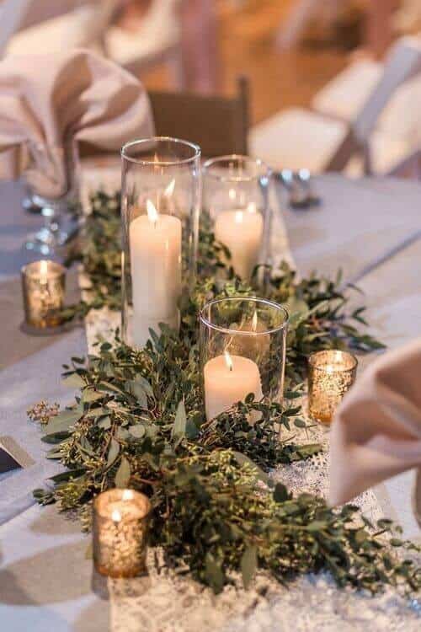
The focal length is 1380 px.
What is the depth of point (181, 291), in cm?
166.3
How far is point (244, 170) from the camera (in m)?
1.94
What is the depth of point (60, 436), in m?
1.50
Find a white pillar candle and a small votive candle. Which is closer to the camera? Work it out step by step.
White pillar candle: at (154, 272), depth ~ 164.1 cm
Small votive candle: at (120, 532), depth ~ 131.1 cm
Compare the depths: 131.1 < 164.1
Closer: small votive candle
